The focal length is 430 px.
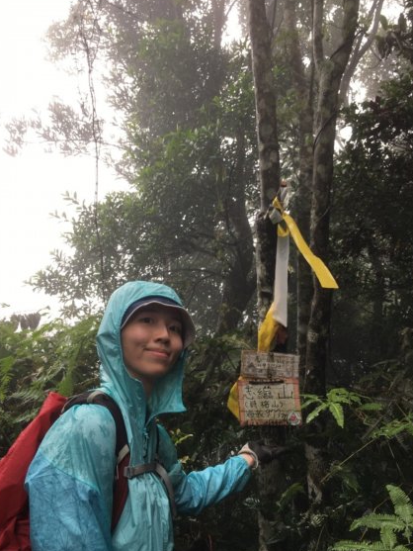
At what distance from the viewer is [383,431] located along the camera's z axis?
2.08 m

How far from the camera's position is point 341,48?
3.07 m

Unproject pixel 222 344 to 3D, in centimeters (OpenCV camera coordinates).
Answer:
(13, 56, 344)

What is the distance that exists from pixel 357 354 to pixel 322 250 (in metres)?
7.39

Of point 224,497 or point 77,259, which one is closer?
point 224,497

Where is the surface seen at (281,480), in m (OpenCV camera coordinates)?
(0.41, 1.12, 2.30)

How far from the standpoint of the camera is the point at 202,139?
944 centimetres

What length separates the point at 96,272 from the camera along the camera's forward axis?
11.2m

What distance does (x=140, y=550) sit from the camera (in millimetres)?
1466

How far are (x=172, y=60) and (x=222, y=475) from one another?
11.7 metres

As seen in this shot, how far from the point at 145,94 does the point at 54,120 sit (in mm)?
5606

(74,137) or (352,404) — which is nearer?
(352,404)

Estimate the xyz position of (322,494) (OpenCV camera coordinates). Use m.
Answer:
(0.65, 1.23, 2.37)

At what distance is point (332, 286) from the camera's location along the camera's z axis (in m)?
1.90

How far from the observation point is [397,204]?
478 centimetres

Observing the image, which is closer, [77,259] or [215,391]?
[215,391]

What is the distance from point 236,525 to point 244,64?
9.96 m

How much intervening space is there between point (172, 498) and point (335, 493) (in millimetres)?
1350

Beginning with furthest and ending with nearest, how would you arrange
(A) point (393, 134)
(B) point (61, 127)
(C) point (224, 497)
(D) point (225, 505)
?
(B) point (61, 127) > (A) point (393, 134) > (D) point (225, 505) > (C) point (224, 497)

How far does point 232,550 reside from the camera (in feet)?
9.66

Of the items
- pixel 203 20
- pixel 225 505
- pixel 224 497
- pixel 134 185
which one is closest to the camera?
pixel 224 497

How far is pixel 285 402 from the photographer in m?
1.97

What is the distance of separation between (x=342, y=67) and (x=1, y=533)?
128 inches
